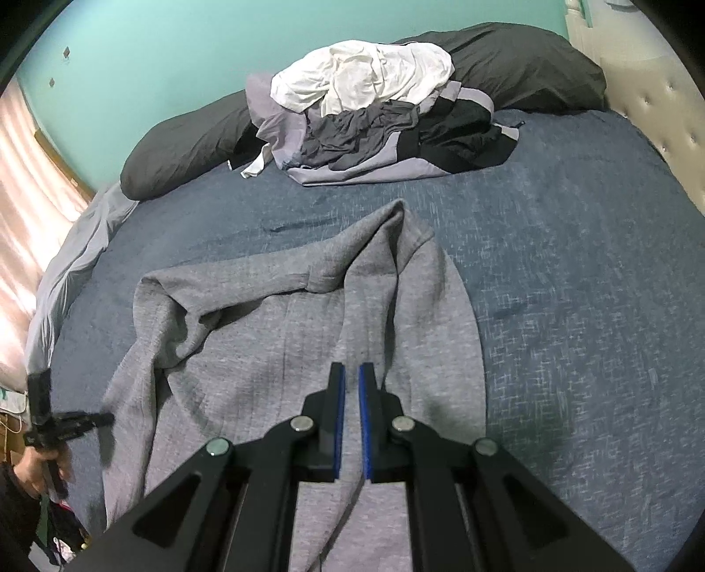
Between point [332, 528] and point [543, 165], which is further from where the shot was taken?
point [543, 165]
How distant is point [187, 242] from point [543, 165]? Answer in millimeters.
approx. 753 mm
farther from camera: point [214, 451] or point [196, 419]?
point [196, 419]
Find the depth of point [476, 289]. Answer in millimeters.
approx. 277 mm
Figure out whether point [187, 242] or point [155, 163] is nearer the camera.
point [187, 242]
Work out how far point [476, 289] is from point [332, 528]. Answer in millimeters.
approx. 283 mm
